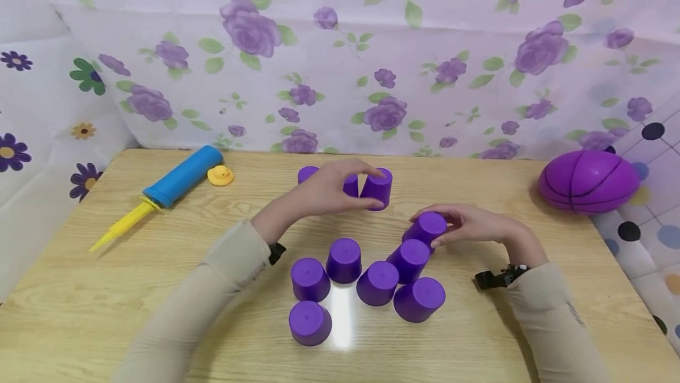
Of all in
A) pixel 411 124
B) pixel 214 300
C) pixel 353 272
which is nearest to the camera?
pixel 214 300

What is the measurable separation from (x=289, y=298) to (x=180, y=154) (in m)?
0.448

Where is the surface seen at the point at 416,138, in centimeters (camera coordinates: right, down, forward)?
(16.3, -13.1, 57.0)

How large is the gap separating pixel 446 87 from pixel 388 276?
37.9cm

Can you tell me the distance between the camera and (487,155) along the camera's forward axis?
0.617 metres

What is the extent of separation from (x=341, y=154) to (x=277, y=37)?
27.7 cm

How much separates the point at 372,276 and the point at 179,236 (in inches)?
13.88

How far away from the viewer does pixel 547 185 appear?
501mm

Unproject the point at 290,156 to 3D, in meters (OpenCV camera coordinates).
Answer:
(-0.119, -0.091, 0.601)

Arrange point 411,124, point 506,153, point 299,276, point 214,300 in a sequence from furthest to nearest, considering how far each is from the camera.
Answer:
point 506,153 → point 411,124 → point 299,276 → point 214,300

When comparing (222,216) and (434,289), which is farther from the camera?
(222,216)

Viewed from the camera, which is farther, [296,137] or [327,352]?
[296,137]

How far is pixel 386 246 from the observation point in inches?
18.94

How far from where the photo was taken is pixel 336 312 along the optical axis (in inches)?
15.85

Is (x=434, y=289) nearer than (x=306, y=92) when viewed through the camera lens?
Yes

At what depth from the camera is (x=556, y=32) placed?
39.9 cm

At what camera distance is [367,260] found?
0.463m

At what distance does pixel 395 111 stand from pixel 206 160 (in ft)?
1.317

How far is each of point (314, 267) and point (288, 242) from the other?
134 millimetres

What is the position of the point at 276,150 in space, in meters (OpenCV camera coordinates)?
(-0.150, -0.106, 0.599)

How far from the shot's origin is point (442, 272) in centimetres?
45.0

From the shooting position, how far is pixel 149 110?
50.7 centimetres

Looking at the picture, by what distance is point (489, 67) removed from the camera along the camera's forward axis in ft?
1.441
